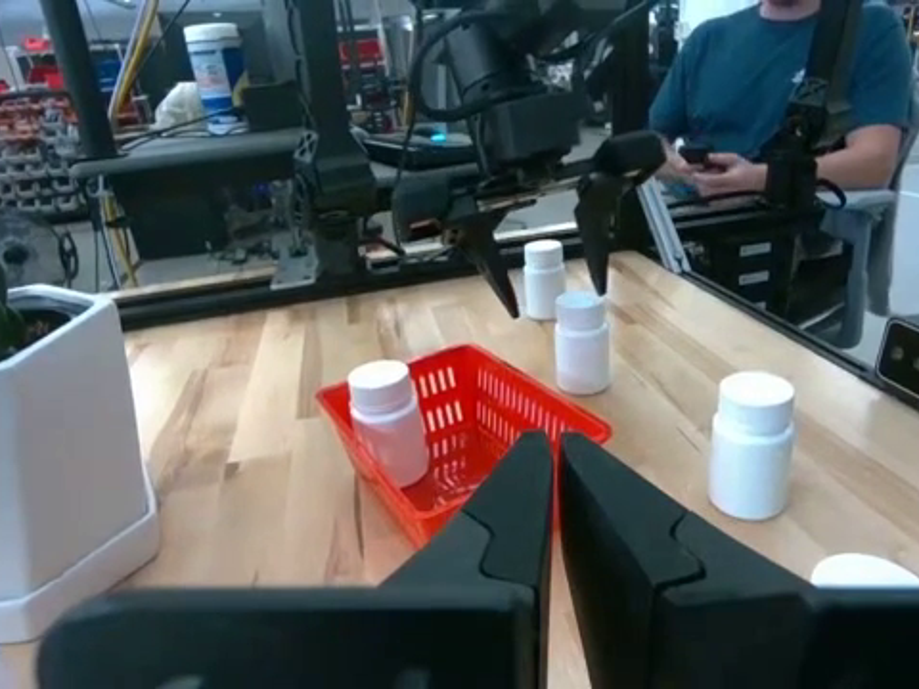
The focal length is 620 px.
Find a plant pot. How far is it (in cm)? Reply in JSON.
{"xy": [18, 498], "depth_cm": 27.8}
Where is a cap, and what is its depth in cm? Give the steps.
Pixel: (753, 391)
Opposite edges: (718, 402), (791, 402)
Apparent size = 791 - 718 = 73 px
Physical size ≈ 3.5 cm
Depth = focal length * physical size / apparent size = 620 * 3.5 / 73 = 29.7 cm
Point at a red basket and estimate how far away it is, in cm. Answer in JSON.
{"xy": [485, 402], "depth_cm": 41.3}
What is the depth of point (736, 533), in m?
0.333
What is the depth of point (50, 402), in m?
0.283
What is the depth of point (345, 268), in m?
0.718
